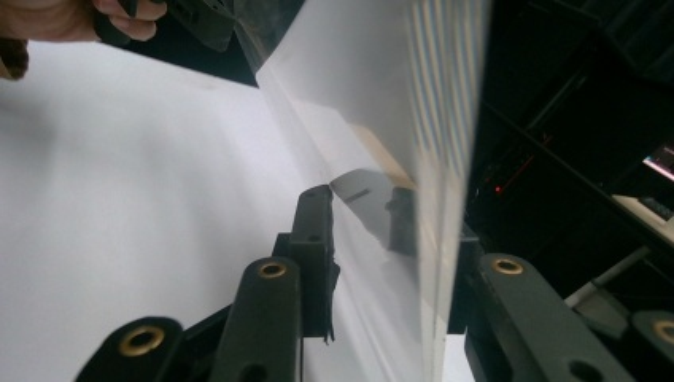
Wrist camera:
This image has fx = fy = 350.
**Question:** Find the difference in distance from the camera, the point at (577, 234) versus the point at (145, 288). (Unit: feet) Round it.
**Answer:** about 4 feet

